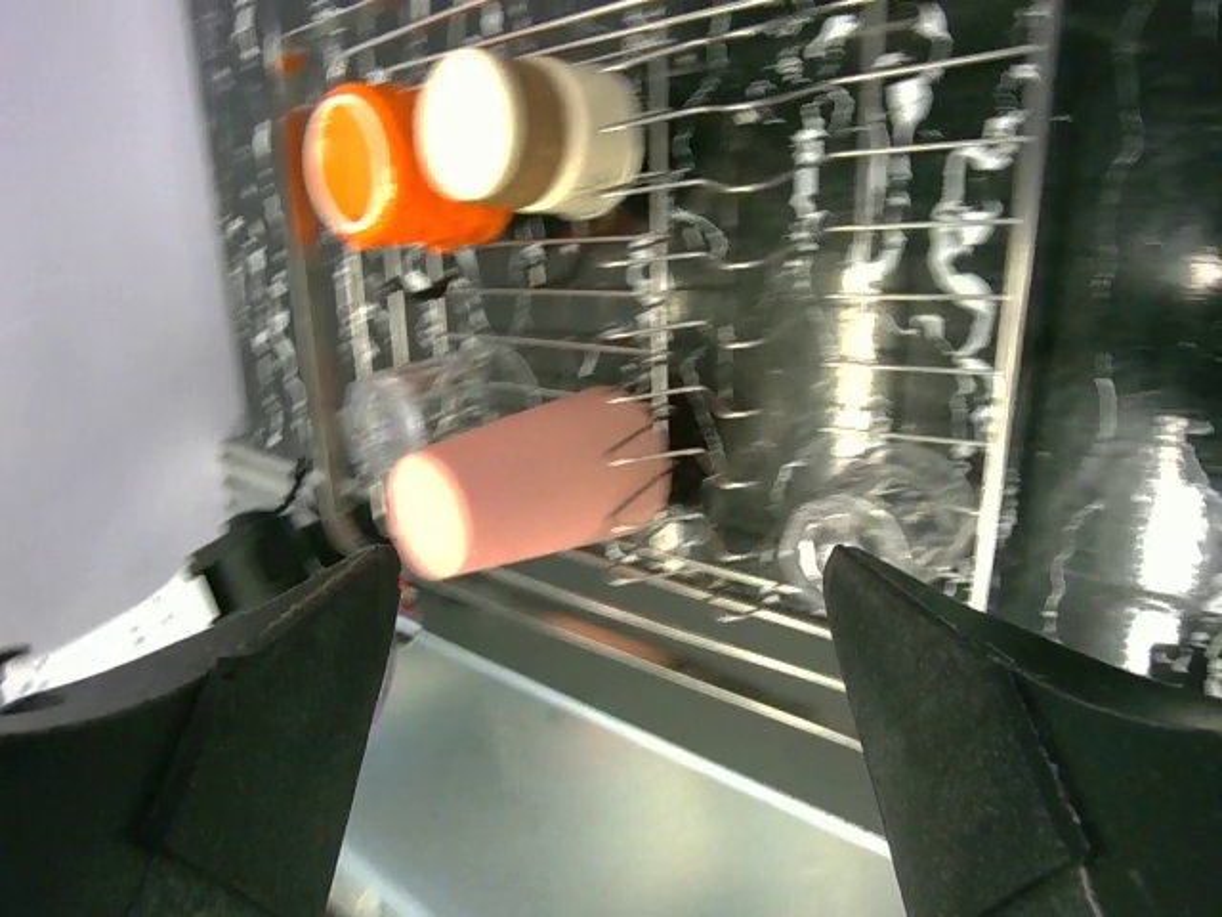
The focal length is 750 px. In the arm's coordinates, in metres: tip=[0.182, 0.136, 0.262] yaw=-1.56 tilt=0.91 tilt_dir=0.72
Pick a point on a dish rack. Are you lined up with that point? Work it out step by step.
Dish rack: pixel (808, 180)
Spot straight below the gripper: (970, 413)
Offset right in the image ≈ -0.082 m
Offset up in the image ≈ 0.107 m
Image right, in the arm's axes = (cos(yaw), sin(yaw)) = (cos(-1.56), sin(-1.56)) = (0.011, -1.000)
Image up, in the arm's axes = (-sin(yaw), cos(yaw)) = (1.000, 0.011)
Move = offset right × image right + offset up × image up = -0.082 × (0.011, -1.000) + 0.107 × (1.000, 0.011) = (0.106, 0.083) m
New position = tip + move = (0.182, 0.136) + (0.106, 0.083) = (0.288, 0.219) m
Distance to move = √(0.106² + 0.083²) = 0.135 m
Lined up (within 0.02 m)? 0.135 ≥ 0.02, so no
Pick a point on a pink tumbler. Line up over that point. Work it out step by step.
Pink tumbler: pixel (541, 482)
Spot straight below the gripper: (970, 413)
Offset right in the image ≈ -0.171 m
Offset up in the image ≈ -0.038 m
Image right, in the arm's axes = (cos(yaw), sin(yaw)) = (cos(-1.56), sin(-1.56)) = (0.011, -1.000)
Image up, in the arm's axes = (-sin(yaw), cos(yaw)) = (1.000, 0.011)
Move = offset right × image right + offset up × image up = -0.171 × (0.011, -1.000) + (-0.038) × (1.000, 0.011) = (-0.040, 0.171) m
New position = tip + move = (0.182, 0.136) + (-0.040, 0.171) = (0.142, 0.307) m
Distance to move = √((-0.040)² + 0.171²) = 0.176 m
Already lined up (within 0.02 m)? 0.176 ≥ 0.02, so no
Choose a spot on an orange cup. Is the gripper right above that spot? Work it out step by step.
Orange cup: pixel (371, 195)
Spot straight below the gripper: (970, 413)
Offset right in the image ≈ -0.277 m
Offset up in the image ≈ 0.106 m
Image right, in the arm's axes = (cos(yaw), sin(yaw)) = (cos(-1.56), sin(-1.56)) = (0.011, -1.000)
Image up, in the arm's axes = (-sin(yaw), cos(yaw)) = (1.000, 0.011)
Move = offset right × image right + offset up × image up = -0.277 × (0.011, -1.000) + 0.106 × (1.000, 0.011) = (0.103, 0.278) m
New position = tip + move = (0.182, 0.136) + (0.103, 0.278) = (0.285, 0.414) m
Distance to move = √(0.103² + 0.278²) = 0.296 m
Lined up (within 0.02 m)? 0.296 ≥ 0.02, so no
